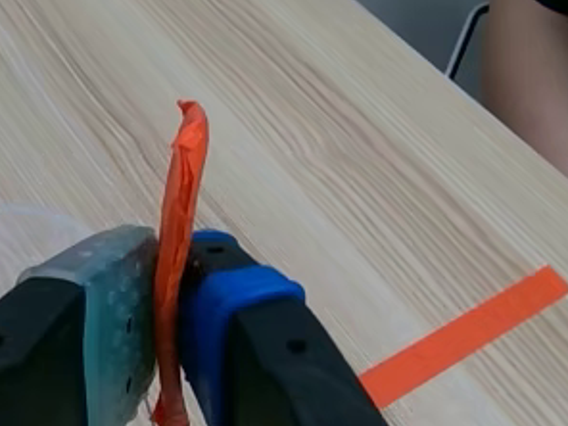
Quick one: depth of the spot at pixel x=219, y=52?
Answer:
20.7in
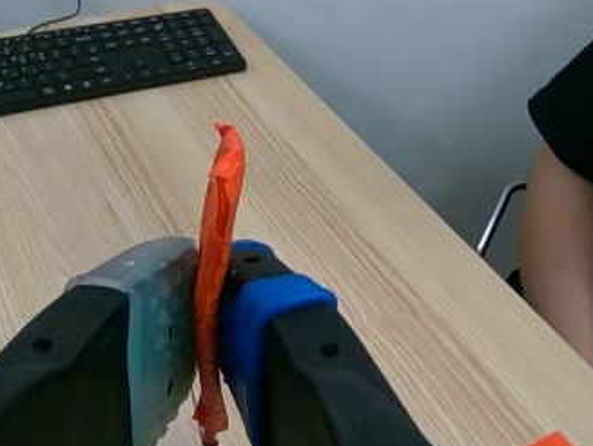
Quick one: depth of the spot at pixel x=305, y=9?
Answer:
34.3in
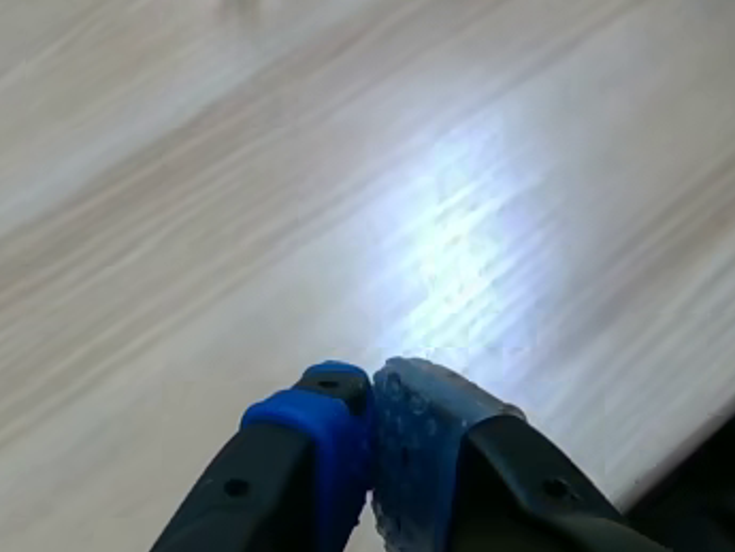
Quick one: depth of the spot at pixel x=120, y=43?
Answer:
13.5in
